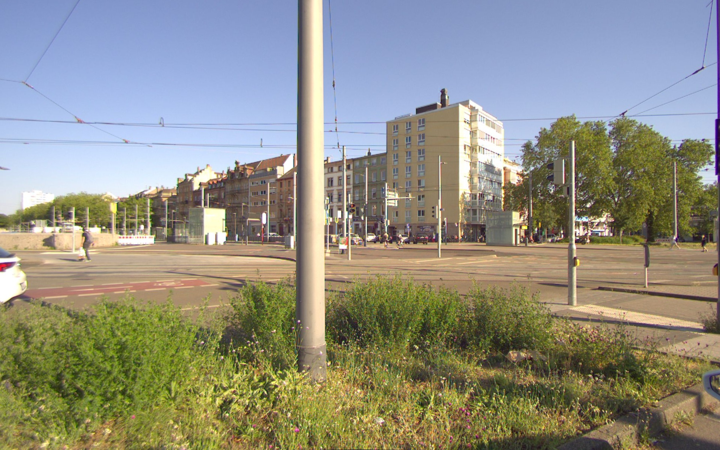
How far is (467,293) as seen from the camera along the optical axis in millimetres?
9316

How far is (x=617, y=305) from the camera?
7.81 meters

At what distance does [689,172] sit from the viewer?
62.7m

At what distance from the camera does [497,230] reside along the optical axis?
47041 mm

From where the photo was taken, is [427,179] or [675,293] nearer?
[675,293]

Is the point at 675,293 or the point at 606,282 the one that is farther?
the point at 606,282

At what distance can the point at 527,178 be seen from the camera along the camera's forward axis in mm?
61612

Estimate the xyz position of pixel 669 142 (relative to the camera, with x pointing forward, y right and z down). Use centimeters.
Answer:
(6299, 5237, -1396)

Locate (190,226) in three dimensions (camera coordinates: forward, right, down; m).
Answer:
(45.15, -21.05, -0.15)

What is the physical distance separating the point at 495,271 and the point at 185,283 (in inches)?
418

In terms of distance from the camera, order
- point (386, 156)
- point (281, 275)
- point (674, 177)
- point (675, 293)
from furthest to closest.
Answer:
point (386, 156) > point (674, 177) > point (675, 293) > point (281, 275)

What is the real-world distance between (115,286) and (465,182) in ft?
203

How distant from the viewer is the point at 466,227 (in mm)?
66064

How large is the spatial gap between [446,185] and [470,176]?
5.50 metres

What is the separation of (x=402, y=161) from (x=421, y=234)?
780 inches

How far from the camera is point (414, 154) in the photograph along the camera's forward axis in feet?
225

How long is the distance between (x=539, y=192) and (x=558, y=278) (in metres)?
62.6

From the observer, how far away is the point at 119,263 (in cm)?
1684

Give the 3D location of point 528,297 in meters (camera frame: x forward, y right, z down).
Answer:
(8.86, 3.99, 1.61)

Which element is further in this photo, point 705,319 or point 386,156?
point 386,156

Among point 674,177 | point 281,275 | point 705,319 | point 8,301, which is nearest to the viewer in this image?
point 281,275

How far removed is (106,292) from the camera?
351 inches

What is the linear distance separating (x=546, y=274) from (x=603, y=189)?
5419cm
